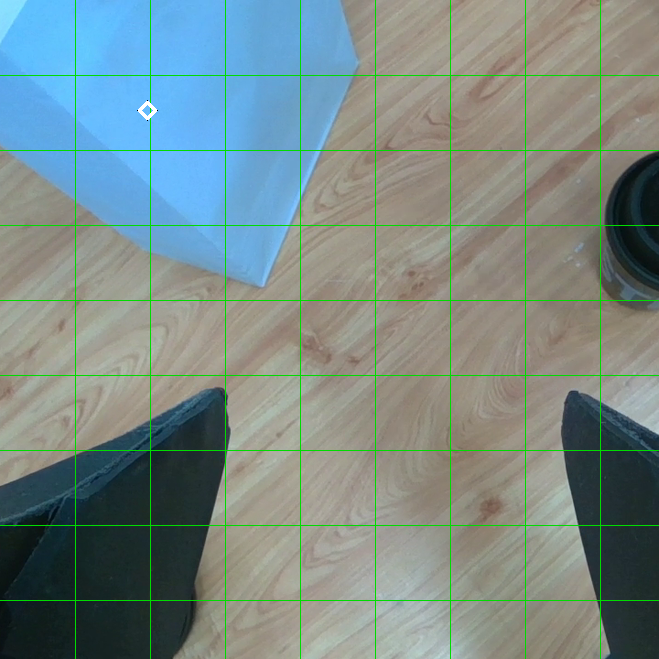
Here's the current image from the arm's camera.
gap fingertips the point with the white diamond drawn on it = 21.4 cm.
